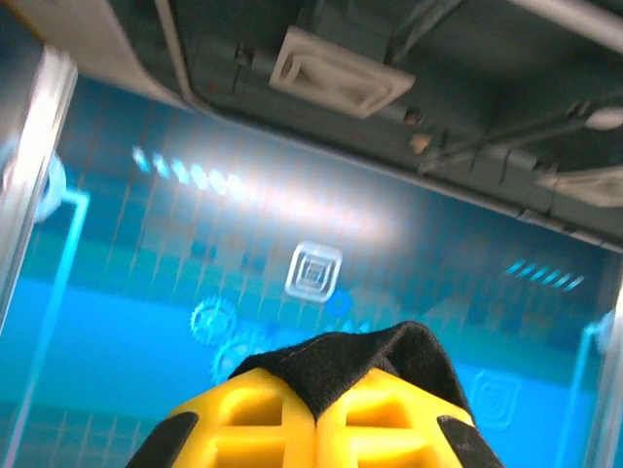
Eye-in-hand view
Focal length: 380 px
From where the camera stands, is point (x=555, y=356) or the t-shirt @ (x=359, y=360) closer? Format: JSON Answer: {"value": "t-shirt @ (x=359, y=360)"}
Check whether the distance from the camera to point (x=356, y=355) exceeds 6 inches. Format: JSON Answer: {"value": false}
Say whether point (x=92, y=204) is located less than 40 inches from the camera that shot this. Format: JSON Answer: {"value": true}
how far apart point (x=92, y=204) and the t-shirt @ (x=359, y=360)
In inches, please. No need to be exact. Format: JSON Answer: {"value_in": 25}
